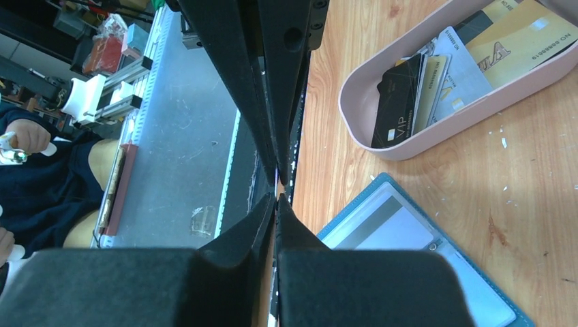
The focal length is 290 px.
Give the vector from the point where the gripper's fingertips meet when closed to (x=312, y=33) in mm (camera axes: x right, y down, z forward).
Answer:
(20, -90, 11)

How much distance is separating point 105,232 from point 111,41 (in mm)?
3154

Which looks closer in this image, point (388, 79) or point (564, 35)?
point (564, 35)

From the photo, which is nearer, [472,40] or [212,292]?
[212,292]

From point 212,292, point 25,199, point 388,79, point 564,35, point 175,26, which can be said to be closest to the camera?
point 212,292

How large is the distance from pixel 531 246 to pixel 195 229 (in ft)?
1.327

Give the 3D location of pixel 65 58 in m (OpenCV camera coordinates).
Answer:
(-2.689, -1.265, 3.537)

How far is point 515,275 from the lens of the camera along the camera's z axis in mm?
212

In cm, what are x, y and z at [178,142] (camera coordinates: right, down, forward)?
(-20.8, -3.7, 56.3)

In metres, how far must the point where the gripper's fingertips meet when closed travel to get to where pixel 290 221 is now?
0.046

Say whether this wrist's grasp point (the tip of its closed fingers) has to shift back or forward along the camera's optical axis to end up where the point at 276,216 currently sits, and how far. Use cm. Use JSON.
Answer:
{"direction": "back", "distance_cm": 3.5}

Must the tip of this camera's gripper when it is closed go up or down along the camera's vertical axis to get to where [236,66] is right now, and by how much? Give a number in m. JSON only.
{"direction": "up", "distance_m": 0.058}

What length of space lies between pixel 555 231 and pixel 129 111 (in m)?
0.827

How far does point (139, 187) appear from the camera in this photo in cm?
61.1

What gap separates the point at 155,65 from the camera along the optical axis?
741mm

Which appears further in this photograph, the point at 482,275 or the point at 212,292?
the point at 482,275

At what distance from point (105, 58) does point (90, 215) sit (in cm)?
275.5

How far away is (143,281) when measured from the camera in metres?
0.032

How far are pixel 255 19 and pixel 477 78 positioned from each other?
0.210m

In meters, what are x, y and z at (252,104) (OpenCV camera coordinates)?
(-0.015, -0.025, 0.130)

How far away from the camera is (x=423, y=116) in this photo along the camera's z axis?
0.263 meters

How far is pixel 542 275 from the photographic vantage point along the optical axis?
0.669 feet

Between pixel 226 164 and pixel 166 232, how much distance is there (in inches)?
6.77

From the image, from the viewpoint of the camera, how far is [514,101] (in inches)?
9.15

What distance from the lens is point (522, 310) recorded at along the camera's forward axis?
204mm

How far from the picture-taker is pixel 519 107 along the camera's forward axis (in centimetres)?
24.0

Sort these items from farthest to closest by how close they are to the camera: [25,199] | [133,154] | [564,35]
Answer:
1. [25,199]
2. [133,154]
3. [564,35]
